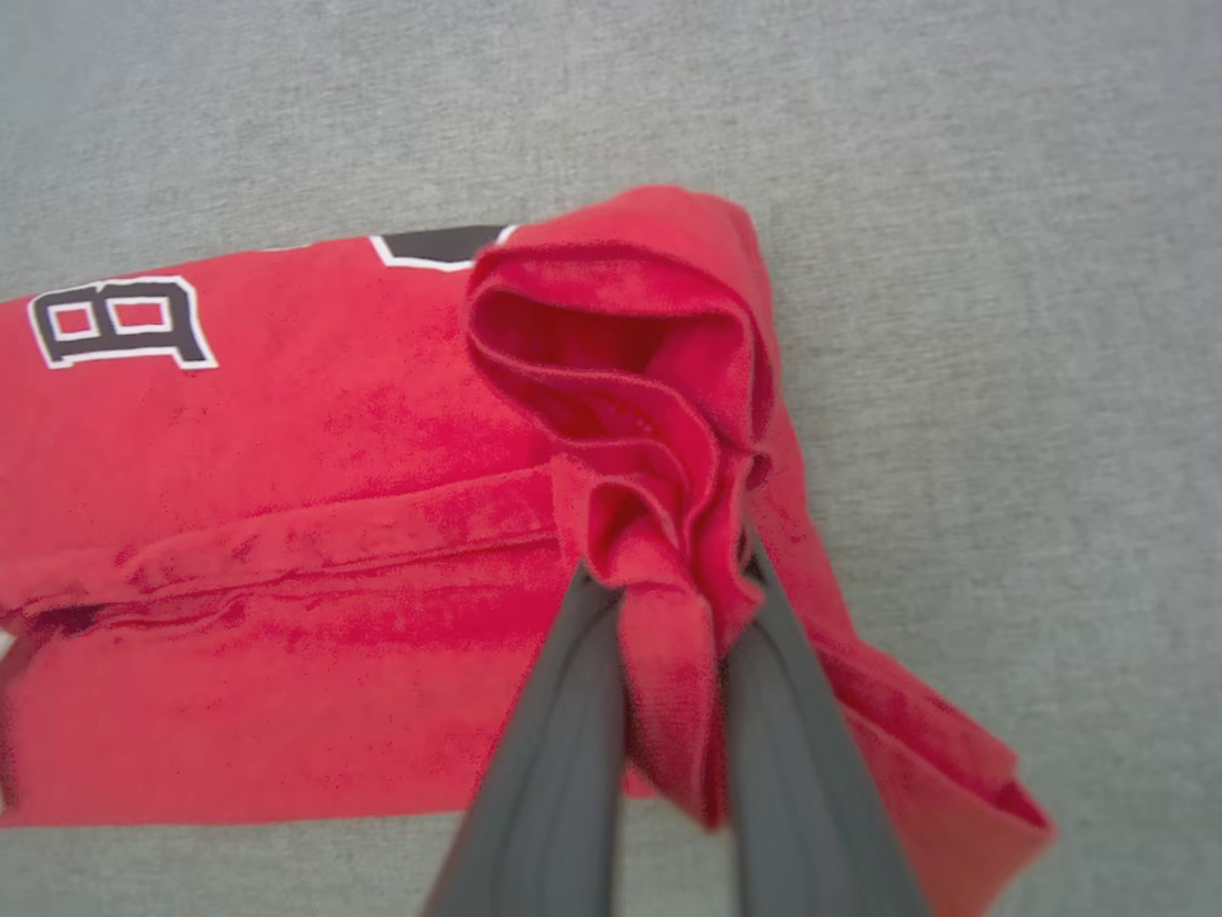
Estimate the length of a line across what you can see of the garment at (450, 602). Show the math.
True size ≈ 14.6 cm
Edge pixels: (440, 809), (471, 227)
Size in the image = √((471 − 440)² + (809 − 227)²) = 583 px
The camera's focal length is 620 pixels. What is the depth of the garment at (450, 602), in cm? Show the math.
Depth = focal length × true size / size in the image = 620 × 14.6 / 583 = 15.5 cm
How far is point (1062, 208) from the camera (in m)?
0.154
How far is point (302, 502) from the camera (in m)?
0.157
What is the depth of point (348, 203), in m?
0.182
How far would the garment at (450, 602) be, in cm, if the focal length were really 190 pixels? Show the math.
Depth = focal length × true size / size in the image = 190 × 14.6 / 583 = 4.8 cm
